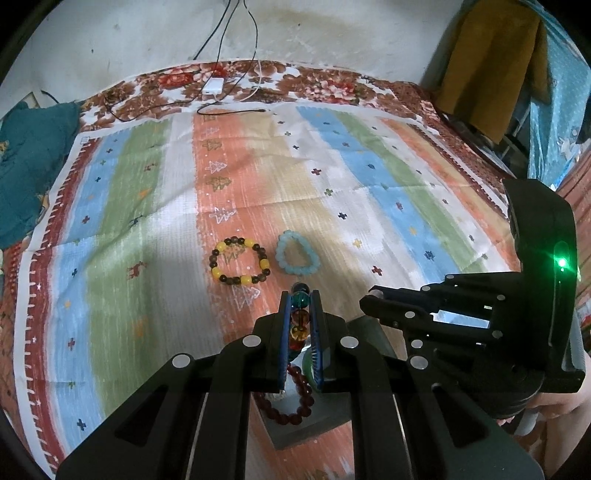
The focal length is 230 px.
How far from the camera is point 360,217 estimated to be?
1.256 ft

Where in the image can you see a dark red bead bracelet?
(295, 402)

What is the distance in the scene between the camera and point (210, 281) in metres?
0.268

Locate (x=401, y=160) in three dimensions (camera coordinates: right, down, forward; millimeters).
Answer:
(281, -231, 554)

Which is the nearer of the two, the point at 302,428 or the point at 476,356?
the point at 476,356

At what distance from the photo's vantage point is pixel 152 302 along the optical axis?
232 millimetres

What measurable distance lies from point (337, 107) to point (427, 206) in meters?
0.485

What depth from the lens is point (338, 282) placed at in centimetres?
30.3

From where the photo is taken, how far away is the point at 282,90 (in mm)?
674

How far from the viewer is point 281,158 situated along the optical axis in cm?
44.2

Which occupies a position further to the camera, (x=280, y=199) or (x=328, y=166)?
(x=328, y=166)

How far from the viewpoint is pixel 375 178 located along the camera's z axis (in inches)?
18.01

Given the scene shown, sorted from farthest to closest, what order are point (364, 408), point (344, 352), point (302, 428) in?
point (302, 428), point (344, 352), point (364, 408)

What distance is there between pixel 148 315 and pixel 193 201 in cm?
18.9

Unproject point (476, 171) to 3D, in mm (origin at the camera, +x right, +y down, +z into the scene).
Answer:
(736, -303, 699)

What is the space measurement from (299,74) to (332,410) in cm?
102.1

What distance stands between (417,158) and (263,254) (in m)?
0.579

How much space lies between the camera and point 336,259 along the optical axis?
32.4cm
